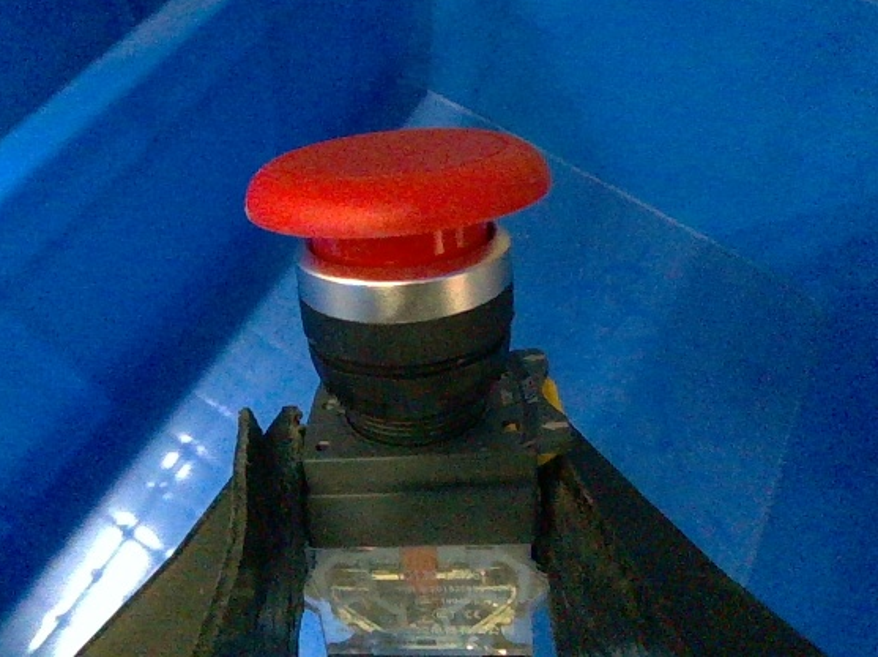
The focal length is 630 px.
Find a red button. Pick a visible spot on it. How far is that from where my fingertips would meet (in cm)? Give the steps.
Where the fingertips would meet: pixel (423, 427), depth ~ 10.0 cm
Red button: pixel (431, 188), depth ~ 6.9 cm
Forward = object depth - fingertip depth = 6.9 - 10.0 = -3.1 cm
Right of the fingertips ~ -0.2 cm
Down from the fingertips ~ -3.3 cm
Total distance = sqrt(forward**2 + right**2 + down**2) = sqrt((-3.1)**2 + (-0.2)**2 + (-3.3)**2) = 4.5 cm
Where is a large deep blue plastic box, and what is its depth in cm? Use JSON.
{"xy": [606, 27], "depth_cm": 30.9}
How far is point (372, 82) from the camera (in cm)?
36.7
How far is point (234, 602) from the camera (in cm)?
6.3
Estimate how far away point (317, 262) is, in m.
0.079
